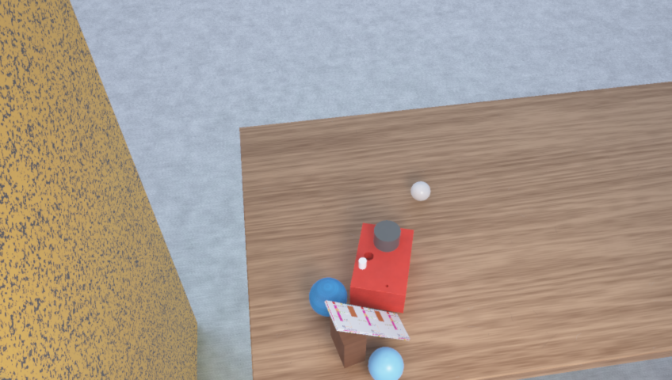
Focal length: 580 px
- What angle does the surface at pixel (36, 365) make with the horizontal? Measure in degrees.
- 90 deg
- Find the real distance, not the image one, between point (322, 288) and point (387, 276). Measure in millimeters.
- 115 millimetres
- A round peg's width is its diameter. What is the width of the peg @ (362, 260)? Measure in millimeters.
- 14 millimetres
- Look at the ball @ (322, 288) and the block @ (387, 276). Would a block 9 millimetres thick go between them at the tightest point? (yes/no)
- no
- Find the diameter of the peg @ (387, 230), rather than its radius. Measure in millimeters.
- 48 millimetres
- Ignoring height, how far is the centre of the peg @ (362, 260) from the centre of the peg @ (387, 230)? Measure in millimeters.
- 70 millimetres
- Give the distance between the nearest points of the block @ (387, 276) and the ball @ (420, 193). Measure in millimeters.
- 112 millimetres
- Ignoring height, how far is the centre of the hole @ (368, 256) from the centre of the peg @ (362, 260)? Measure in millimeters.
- 24 millimetres
